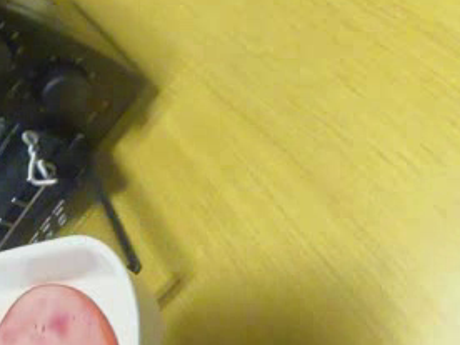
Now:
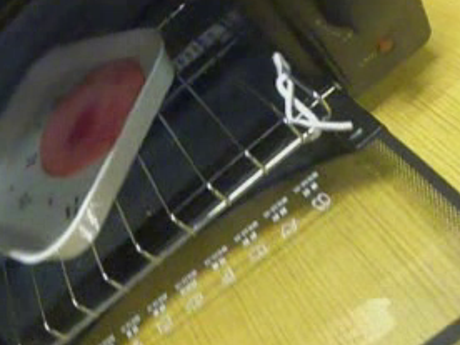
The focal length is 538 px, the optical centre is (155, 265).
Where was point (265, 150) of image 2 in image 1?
[37, 188]
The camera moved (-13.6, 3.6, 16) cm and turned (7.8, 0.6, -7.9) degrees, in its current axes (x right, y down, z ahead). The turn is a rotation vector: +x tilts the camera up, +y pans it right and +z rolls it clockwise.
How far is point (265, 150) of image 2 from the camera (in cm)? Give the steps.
Match in image 1: (37, 188)
Lens distortion: too large to triangulate
Estimated depth ≈ 23.8 cm
